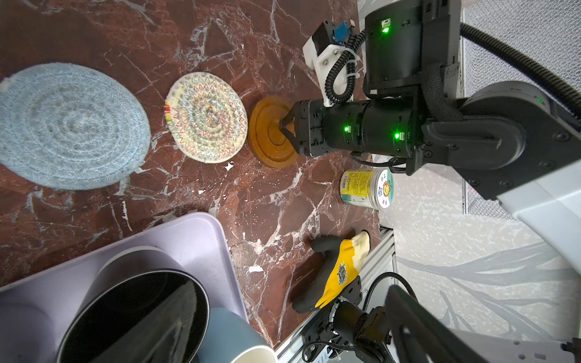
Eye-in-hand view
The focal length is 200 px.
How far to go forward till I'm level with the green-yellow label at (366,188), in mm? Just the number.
299
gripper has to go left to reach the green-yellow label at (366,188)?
no
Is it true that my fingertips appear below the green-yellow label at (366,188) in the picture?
yes
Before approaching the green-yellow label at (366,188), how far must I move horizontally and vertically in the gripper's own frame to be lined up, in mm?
right 160, down 110
